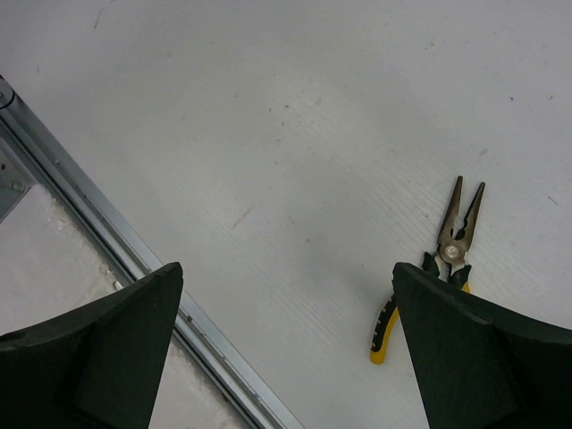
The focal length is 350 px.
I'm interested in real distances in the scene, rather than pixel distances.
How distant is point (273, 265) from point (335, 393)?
0.118 meters

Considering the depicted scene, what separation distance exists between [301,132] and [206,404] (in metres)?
0.253

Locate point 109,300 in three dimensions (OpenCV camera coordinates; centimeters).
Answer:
(-5.3, 2.4, 10.2)

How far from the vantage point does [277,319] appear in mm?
305

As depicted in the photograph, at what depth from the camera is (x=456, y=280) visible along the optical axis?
267mm

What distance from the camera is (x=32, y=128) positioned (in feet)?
1.233

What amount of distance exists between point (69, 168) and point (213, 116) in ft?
0.545

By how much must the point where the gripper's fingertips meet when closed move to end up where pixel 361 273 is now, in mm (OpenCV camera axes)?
(61, 24, 144)

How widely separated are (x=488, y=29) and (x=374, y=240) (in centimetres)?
19.8

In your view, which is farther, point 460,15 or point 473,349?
point 460,15

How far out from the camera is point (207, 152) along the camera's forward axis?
1.080 ft

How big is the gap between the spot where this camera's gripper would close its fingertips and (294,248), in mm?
158

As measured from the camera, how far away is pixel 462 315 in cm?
8.9

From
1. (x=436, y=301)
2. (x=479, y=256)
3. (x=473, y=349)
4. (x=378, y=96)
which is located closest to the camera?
(x=473, y=349)

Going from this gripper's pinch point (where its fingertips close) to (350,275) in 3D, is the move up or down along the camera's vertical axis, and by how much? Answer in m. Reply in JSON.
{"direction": "down", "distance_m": 0.026}

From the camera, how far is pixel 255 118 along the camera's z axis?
0.322m

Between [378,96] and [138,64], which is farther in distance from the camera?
[138,64]

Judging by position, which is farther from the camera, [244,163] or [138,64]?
[138,64]

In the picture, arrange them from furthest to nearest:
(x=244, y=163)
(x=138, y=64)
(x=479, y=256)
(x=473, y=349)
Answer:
(x=138, y=64), (x=244, y=163), (x=479, y=256), (x=473, y=349)

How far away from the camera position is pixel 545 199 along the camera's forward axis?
269 millimetres

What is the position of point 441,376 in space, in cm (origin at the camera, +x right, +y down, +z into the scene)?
(4.4, 4.7, 10.2)

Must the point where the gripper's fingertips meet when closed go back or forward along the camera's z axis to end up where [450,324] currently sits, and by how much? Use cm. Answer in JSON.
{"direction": "back", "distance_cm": 5.3}

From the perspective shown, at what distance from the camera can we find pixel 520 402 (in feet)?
0.221

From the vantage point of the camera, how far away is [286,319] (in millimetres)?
303

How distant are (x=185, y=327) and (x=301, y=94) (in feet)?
0.780

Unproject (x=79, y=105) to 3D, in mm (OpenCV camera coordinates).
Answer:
(-221, -117, 363)

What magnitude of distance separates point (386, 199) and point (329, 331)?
12.0cm
